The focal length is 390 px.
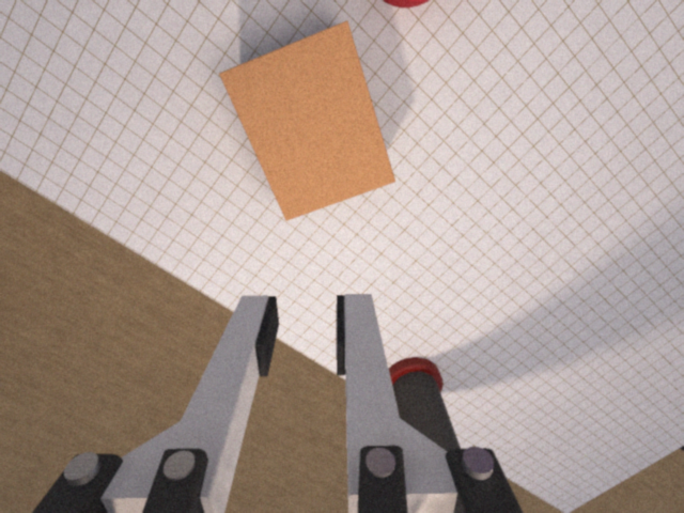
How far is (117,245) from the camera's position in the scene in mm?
1489

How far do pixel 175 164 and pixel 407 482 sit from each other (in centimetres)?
44.9

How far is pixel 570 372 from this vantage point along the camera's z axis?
614mm

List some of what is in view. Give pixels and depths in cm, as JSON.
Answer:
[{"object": "box", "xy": [311, 121], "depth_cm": 33.4}]

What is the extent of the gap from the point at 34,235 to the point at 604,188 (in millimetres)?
1776

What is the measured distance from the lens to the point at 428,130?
43.5 centimetres

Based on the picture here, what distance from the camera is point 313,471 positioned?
84.80 inches

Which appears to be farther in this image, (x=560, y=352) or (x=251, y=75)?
(x=560, y=352)

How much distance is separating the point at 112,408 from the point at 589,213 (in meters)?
2.132

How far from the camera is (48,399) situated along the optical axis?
1.819m

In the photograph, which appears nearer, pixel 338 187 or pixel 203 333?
pixel 338 187

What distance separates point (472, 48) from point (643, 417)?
686mm

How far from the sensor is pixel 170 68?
1.295 feet

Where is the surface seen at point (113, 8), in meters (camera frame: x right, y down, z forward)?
(-0.218, -0.238, 0.369)

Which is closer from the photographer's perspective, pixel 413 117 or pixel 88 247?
pixel 413 117

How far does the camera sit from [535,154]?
1.489 ft

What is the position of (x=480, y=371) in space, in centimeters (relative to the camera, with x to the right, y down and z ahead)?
(21.6, 18.0, 60.3)

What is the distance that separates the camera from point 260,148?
342mm
